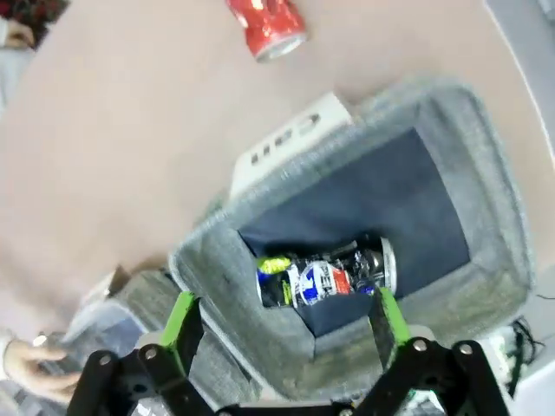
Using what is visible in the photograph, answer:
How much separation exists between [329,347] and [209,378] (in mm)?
145

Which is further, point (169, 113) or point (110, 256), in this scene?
point (110, 256)

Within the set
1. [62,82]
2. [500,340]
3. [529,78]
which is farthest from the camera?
[500,340]

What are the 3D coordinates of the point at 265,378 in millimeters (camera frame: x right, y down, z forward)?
(-12, 166, 288)

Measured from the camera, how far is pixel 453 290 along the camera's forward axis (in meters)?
0.298

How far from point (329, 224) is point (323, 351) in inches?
6.37

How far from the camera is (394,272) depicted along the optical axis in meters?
0.260

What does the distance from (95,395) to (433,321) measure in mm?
329

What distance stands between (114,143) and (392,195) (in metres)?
0.305

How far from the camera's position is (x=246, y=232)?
12.54 inches

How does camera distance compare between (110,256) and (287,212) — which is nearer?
(287,212)

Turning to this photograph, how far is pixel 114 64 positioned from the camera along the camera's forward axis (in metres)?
0.292

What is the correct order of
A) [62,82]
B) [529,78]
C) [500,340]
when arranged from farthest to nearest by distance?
[500,340] → [62,82] → [529,78]

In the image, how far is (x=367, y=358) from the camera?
304 mm

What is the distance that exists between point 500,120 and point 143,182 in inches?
15.18

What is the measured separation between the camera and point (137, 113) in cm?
30.7

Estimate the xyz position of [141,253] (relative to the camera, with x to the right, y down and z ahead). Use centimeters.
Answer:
(-17.0, 4.9, 36.6)

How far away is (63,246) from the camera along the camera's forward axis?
1.282ft

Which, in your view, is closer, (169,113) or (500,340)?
(169,113)

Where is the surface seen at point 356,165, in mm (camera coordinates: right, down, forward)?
(72, -45, 279)

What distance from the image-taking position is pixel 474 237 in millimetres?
275

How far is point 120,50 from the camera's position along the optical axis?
286 mm

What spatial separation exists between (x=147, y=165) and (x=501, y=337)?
0.629 metres
